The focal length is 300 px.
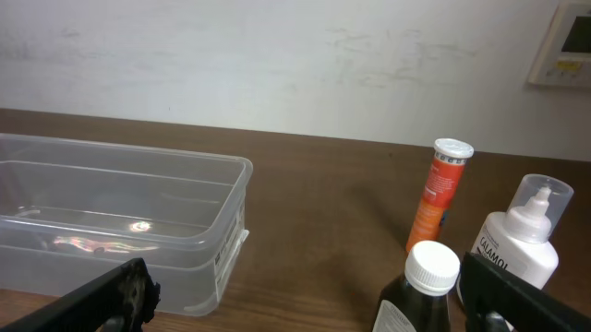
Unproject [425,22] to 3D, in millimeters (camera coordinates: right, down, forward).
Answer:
(222, -239, 498)

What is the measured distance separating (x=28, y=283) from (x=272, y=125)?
1.489ft

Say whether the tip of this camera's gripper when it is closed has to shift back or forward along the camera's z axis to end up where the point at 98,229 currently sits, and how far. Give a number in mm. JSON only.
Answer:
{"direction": "forward", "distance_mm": 127}

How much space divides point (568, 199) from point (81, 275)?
380 millimetres

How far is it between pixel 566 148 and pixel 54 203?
84.5 centimetres

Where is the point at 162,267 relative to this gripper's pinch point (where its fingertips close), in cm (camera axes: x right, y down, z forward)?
(-10.1, 4.5, 13.5)

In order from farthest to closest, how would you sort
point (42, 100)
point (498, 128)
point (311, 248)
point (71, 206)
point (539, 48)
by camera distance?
1. point (42, 100)
2. point (498, 128)
3. point (539, 48)
4. point (71, 206)
5. point (311, 248)

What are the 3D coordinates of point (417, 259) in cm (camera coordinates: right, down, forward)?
(7.8, 5.9, 18.5)

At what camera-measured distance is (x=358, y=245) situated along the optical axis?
0.348 m

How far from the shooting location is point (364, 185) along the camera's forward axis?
1.512 ft

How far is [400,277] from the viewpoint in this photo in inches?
8.06

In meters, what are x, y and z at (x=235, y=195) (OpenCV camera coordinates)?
(-0.050, 0.026, 0.262)

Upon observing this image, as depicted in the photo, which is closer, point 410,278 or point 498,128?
point 410,278

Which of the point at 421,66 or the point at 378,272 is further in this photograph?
the point at 421,66

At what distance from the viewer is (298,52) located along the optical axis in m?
0.551

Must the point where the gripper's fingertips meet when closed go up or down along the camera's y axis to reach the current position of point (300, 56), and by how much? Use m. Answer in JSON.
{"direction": "up", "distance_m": 0.236}

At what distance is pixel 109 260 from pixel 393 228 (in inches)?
12.08

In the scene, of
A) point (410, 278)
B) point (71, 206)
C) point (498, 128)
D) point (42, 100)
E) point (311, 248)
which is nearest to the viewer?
point (410, 278)

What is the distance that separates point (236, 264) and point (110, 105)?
0.543m

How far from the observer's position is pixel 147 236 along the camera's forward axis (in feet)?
0.710

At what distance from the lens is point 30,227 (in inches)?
8.83

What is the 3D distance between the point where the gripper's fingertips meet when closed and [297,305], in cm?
20.7

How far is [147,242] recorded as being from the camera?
0.216 metres

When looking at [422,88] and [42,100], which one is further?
[42,100]

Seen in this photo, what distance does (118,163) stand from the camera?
13.05 inches

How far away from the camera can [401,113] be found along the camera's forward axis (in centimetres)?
57.9

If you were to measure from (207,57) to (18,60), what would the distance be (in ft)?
1.400
